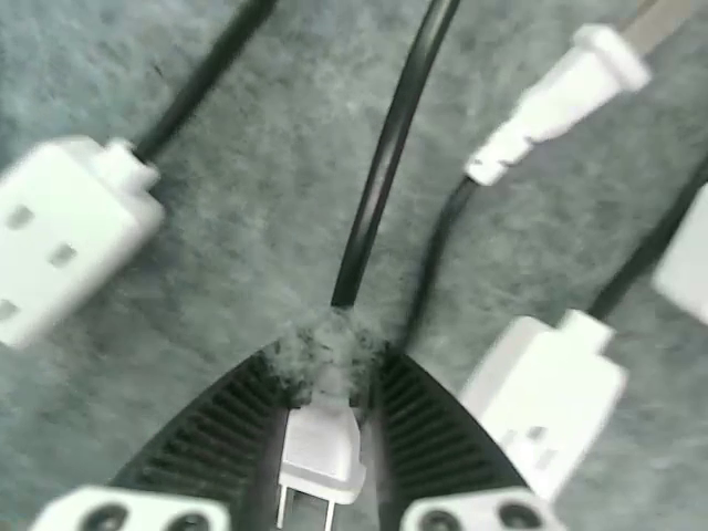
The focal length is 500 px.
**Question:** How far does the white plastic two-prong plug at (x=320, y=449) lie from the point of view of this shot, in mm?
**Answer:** ~118 mm

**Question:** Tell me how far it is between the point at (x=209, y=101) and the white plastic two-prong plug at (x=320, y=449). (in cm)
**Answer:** ~8.7 cm

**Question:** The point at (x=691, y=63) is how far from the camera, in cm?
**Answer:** ~11.4 cm

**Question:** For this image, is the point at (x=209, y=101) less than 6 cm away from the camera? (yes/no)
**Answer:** no

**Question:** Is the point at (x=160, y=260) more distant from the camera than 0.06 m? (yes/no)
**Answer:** yes

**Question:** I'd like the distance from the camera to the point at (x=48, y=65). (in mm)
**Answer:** ~117 mm

